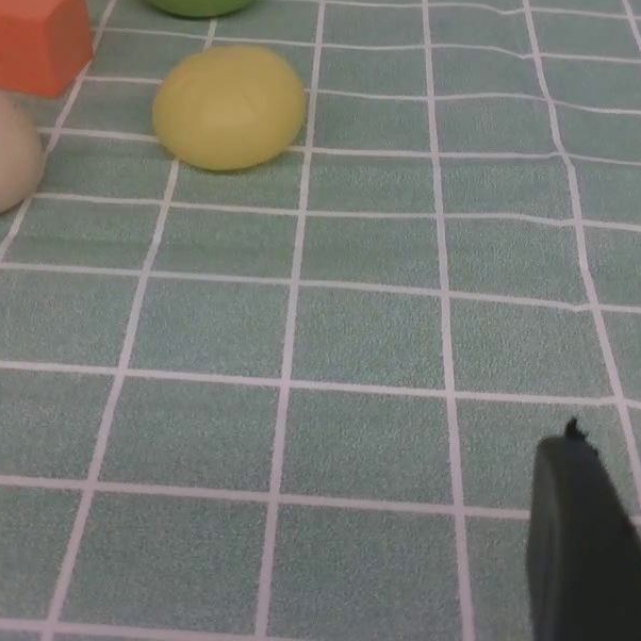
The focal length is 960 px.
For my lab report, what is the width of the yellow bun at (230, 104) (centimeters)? It measures about 5 centimeters.
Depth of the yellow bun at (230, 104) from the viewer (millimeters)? Approximately 322 millimeters.
